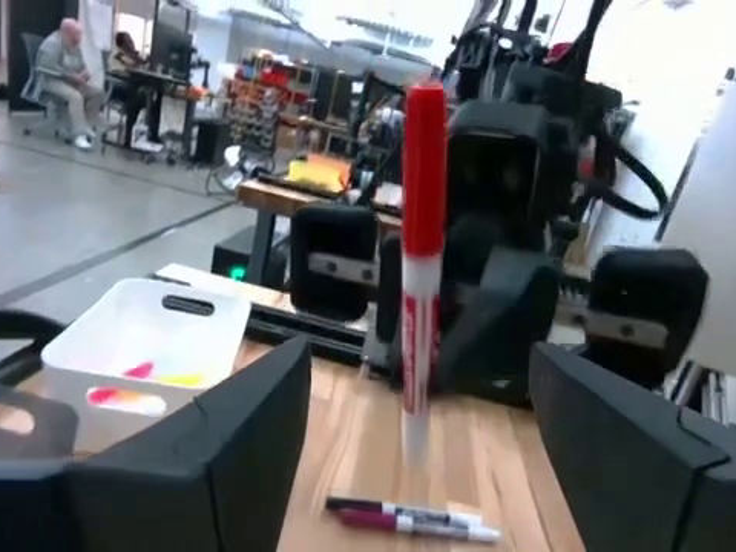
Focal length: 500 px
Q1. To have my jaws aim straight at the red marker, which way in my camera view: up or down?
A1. up

